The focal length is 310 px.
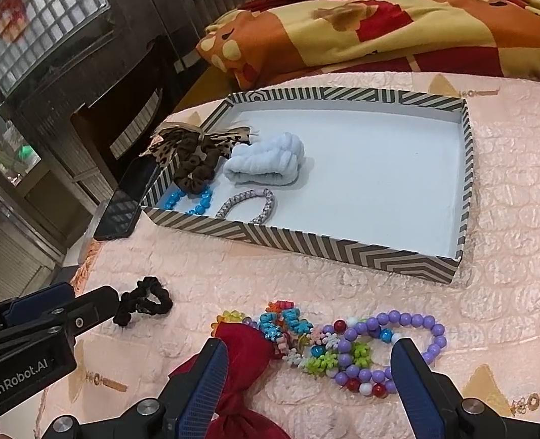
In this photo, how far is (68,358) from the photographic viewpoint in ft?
0.324

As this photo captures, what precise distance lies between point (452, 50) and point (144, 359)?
53.7 centimetres

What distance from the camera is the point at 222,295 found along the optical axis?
26.6 cm

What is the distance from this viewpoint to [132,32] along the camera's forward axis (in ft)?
2.224

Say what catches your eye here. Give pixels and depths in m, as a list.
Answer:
- black scrunchie [145, 301]: 0.276 m
- red bow [246, 417]: 0.178 m
- striped tray [302, 250]: 0.259 m

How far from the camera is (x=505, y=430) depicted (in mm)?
48

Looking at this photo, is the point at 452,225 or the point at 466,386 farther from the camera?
the point at 452,225

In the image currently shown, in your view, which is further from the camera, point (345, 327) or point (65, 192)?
point (65, 192)

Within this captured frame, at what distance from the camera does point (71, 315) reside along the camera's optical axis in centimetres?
13.3

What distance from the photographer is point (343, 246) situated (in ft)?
0.740

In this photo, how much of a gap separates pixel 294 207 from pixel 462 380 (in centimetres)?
21.3

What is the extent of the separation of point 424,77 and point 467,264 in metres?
0.287

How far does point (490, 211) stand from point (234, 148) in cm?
27.2

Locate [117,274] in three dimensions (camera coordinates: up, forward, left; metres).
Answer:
(-0.058, 0.333, 0.181)

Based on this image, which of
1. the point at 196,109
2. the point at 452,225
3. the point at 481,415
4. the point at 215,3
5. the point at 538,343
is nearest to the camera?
the point at 481,415

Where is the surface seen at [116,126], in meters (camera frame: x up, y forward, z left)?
(0.187, 0.539, 0.300)

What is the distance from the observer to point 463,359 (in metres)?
0.169

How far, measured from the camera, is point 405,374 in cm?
9.0
